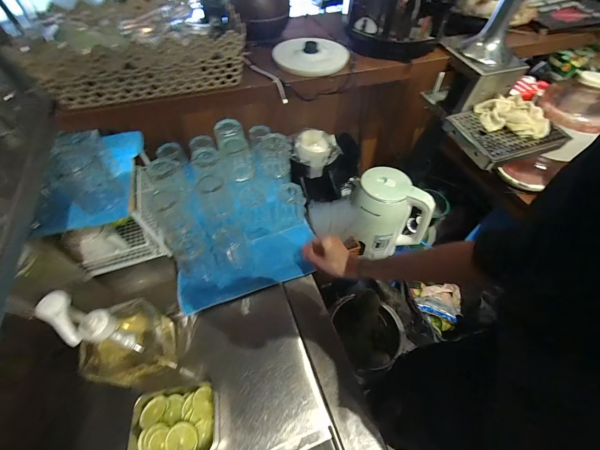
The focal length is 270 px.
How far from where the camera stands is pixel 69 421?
1.719 feet

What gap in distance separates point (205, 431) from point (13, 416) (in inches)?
13.87

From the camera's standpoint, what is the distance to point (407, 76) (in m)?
0.647

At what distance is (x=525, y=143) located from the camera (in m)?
0.602

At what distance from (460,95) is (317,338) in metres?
0.654

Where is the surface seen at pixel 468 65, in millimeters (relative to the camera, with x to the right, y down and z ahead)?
(375, -356, 602)

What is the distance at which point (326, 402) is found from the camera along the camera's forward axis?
506 millimetres

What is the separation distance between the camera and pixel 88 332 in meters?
0.384

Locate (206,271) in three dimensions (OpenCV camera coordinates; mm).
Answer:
(-211, 105, 607)

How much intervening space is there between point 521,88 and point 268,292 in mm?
971

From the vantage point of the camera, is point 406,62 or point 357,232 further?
point 357,232

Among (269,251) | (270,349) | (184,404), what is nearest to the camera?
(184,404)

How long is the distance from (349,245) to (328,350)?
0.987 ft

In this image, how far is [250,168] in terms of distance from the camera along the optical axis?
660 millimetres

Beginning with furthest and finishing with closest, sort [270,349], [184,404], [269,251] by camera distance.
[269,251] > [270,349] > [184,404]

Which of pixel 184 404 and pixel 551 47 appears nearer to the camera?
pixel 184 404

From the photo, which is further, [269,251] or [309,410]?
[269,251]

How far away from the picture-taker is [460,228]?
1317 mm

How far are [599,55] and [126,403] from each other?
1666 mm

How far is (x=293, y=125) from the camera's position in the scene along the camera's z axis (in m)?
0.919

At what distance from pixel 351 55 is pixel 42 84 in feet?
1.875

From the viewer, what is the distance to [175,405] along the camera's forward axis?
1.558 feet

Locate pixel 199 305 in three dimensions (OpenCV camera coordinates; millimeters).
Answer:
(-221, 179, 595)
